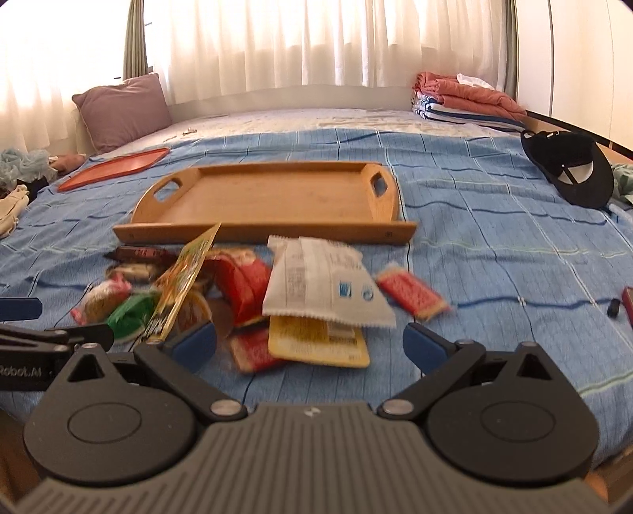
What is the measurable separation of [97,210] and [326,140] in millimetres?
582

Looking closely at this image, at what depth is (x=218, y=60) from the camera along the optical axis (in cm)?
144.7

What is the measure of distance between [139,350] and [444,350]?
3.90 inches

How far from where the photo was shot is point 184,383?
0.063 m

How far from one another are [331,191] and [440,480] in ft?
1.382

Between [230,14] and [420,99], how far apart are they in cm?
121.7

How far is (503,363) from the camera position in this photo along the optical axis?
0.070 metres

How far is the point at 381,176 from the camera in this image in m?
0.443

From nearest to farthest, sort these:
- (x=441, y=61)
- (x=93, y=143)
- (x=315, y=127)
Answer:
1. (x=315, y=127)
2. (x=93, y=143)
3. (x=441, y=61)

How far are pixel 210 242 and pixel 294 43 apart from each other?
1652 millimetres

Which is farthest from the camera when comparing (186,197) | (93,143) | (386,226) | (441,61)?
(441,61)

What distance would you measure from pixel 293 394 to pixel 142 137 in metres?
1.688

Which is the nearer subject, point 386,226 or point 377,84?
point 386,226

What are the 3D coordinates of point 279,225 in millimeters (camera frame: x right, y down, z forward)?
(-36, -28, 312)

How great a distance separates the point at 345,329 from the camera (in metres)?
0.199

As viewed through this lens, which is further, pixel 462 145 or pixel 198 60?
pixel 198 60

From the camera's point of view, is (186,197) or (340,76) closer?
(186,197)

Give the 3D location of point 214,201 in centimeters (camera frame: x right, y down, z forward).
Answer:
(-14.6, -7.4, 41.8)

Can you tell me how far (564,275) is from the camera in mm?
244

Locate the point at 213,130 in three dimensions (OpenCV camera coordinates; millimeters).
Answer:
(-428, -522, 1142)

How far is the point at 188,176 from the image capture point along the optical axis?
491 mm

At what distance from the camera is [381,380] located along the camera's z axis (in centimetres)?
17.2

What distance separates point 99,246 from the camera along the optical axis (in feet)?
1.082
